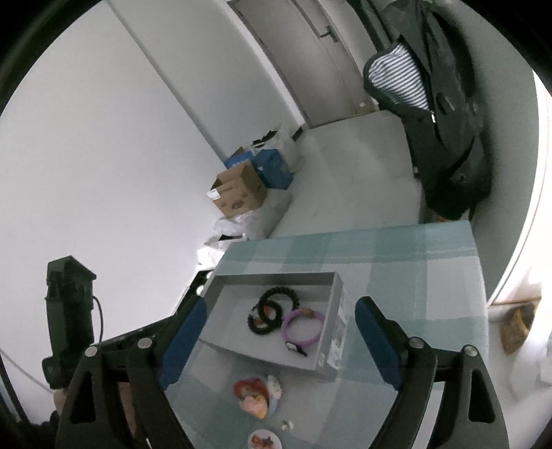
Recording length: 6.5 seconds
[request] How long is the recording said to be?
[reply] 6.5 seconds
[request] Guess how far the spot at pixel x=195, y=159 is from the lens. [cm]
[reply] 115.7cm
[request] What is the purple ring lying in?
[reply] The purple ring is in the open grey-white box on the table.
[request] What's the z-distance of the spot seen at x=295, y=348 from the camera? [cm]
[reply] 20.3cm
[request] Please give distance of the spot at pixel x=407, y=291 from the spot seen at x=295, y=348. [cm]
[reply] 13.6cm
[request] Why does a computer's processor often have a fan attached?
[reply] The fan carries away heat so the processor doesn't get too hot.
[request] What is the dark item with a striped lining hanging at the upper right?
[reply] A jacket
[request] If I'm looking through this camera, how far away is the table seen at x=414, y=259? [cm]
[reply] 22.2cm
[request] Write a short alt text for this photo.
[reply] Gripper over a table with an open box
